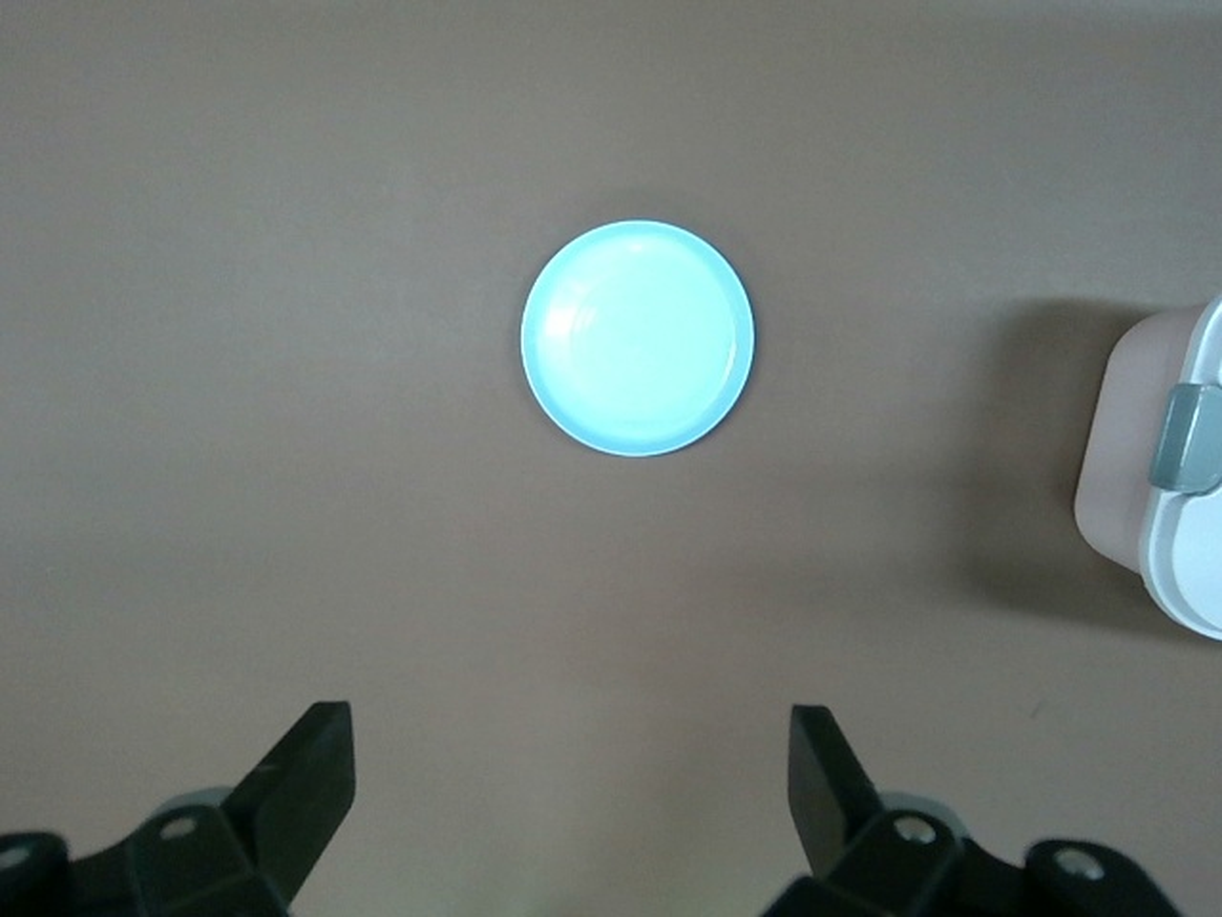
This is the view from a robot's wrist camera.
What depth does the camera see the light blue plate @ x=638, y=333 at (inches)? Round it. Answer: 24in
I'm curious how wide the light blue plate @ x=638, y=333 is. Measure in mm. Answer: 185mm
